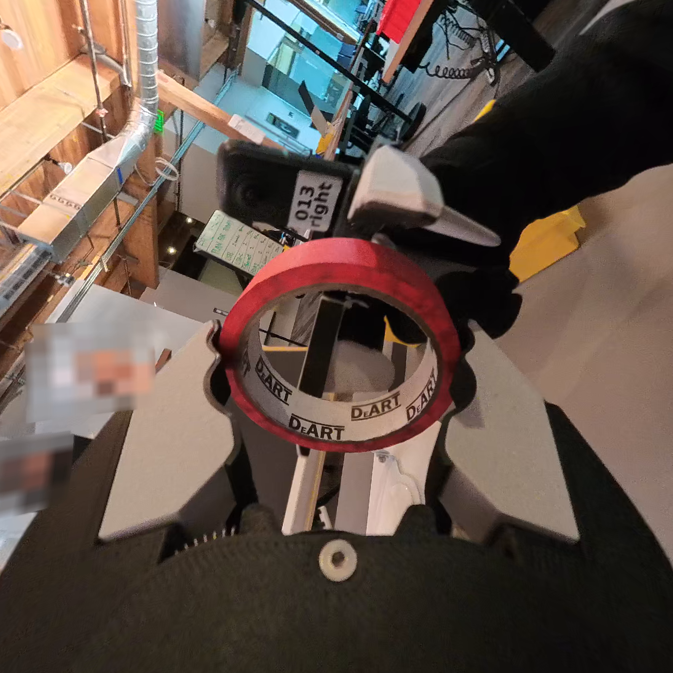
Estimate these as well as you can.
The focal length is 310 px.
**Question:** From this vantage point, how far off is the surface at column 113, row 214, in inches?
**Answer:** 189.9 in

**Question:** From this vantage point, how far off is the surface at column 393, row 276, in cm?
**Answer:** 9.6 cm

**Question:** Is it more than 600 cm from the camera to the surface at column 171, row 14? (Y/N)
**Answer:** N

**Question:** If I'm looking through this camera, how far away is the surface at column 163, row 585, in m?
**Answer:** 0.045 m

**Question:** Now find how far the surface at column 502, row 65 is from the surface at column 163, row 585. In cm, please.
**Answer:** 296.2 cm

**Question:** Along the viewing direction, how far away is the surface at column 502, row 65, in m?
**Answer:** 2.085 m

